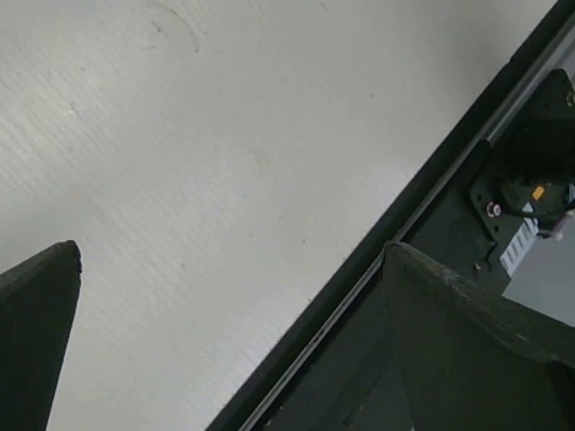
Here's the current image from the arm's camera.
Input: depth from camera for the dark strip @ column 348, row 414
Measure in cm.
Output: 47.4 cm.
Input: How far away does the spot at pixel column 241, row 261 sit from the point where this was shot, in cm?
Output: 40.9 cm.
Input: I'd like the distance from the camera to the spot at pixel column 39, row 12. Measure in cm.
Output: 31.5 cm.
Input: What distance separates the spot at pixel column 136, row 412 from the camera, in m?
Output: 0.371 m.
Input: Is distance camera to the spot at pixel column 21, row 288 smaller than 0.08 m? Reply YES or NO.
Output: NO.
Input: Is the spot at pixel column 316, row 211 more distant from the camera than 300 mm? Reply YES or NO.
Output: YES.
